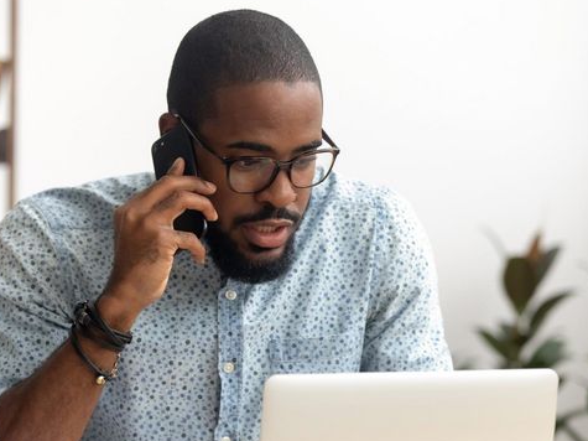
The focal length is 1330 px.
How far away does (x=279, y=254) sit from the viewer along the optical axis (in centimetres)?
179

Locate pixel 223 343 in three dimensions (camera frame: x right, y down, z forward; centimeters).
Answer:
(-10, 17, 185)

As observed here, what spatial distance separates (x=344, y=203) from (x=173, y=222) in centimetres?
31

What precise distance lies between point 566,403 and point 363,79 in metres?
0.98

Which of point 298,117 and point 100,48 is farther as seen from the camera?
point 100,48

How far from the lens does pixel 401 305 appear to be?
6.28ft

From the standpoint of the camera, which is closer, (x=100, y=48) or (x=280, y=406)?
(x=280, y=406)

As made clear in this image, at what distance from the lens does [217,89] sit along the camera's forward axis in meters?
1.74

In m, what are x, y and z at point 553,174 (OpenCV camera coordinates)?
(0.66, -0.12, 3.41)

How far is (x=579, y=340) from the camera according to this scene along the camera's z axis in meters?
3.44

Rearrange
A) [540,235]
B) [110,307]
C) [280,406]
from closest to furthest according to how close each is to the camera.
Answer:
[280,406] → [110,307] → [540,235]

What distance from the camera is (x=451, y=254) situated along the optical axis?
3.38 m

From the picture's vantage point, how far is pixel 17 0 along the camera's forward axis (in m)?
3.09

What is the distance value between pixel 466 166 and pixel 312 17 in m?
0.54

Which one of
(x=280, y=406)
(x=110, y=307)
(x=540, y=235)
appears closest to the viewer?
(x=280, y=406)

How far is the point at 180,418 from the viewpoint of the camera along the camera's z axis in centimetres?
182

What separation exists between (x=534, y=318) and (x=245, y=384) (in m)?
1.49

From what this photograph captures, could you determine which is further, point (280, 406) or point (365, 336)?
point (365, 336)

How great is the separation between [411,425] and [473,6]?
226 cm

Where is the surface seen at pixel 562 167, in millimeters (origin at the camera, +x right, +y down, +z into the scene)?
(682, -134, 3416)

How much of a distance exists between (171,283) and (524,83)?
5.73ft

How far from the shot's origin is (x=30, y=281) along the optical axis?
71.3 inches

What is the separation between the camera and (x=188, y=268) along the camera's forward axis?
1.89 metres
